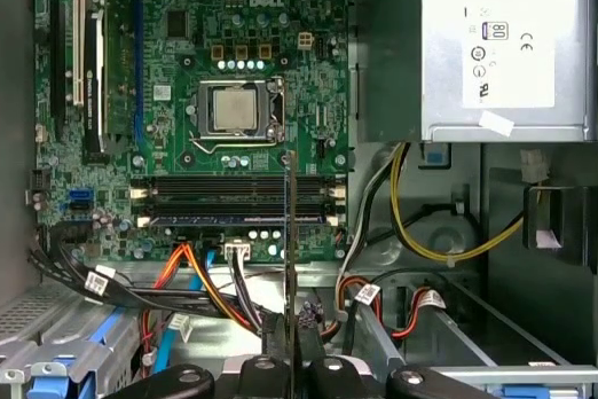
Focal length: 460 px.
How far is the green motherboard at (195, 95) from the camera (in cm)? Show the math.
Actual span: about 24.1 cm
Edge pixels: (36, 91), (348, 99)
Apparent span = sqrt((348 - 36)^2 + (99 - 91)^2) = 312 px
Distance = focal length * actual span / apparent span = 460 * 24.1 / 312 = 35.5 cm
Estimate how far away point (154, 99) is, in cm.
35.0
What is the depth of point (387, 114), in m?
0.271
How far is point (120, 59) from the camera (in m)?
0.303
